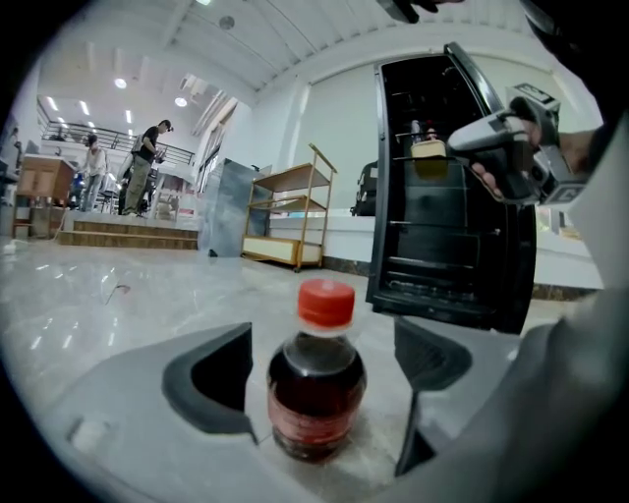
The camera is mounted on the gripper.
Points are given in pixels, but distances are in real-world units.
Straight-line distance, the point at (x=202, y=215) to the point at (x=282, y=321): 143.5 cm.
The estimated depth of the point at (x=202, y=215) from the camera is 116.5 cm.
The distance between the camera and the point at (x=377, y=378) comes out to 15.7 cm.
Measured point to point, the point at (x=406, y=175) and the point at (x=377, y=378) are 72.4 cm apart.
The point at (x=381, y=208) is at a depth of 38.7 cm.
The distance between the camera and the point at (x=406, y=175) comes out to 57.2 cm.
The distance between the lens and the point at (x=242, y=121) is 210.3 cm.
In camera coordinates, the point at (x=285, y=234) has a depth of 128.7 cm.
